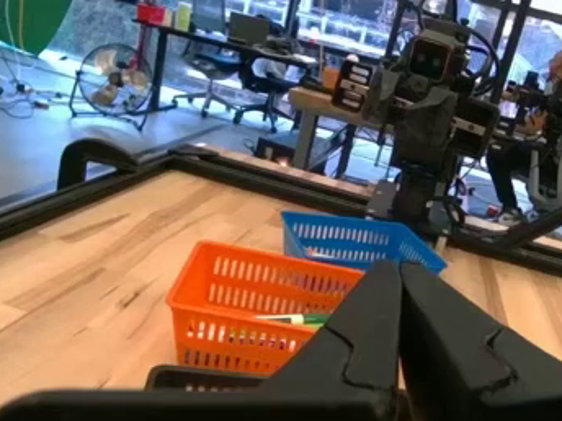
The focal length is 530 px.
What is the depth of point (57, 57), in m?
4.382
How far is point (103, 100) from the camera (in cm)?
407.4
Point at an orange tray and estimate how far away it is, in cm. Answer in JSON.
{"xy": [240, 284], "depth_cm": 45.9}
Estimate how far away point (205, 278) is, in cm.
45.2
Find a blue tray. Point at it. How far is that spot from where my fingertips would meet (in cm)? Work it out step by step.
Where the fingertips would meet: pixel (400, 287), depth: about 11.0 cm
Blue tray: pixel (327, 239), depth: about 59.2 cm
Forward = object depth - fingertip depth = 59.2 - 11.0 = 48.2 cm
Right of the fingertips: about -3.7 cm
Down from the fingertips: about 3.0 cm
Straight-line distance = sqrt(forward^2 + right^2 + down^2) = sqrt(48.2^2 + (-3.7)^2 + 3.0^2) = 48.4 cm
